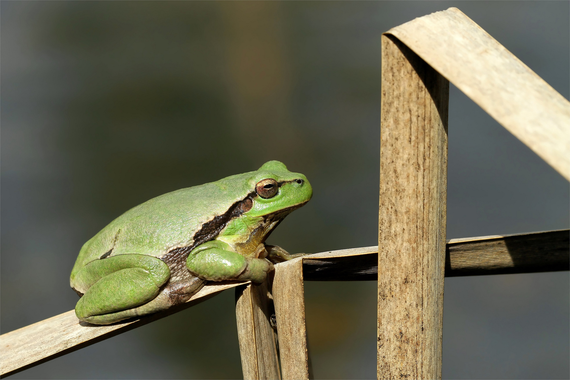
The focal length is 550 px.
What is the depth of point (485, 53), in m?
0.055
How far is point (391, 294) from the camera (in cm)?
6.6
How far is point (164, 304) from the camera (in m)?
0.082
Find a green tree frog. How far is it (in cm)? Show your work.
Location: (185, 244)
Edges: (80, 294), (309, 186)
Span in the image = √((309 - 80)² + (294 - 186)²) = 253 px
Actual span ≈ 4.0 cm
Depth = focal length × actual span / span in the image = 550 × 4.0 / 253 = 8.7 cm
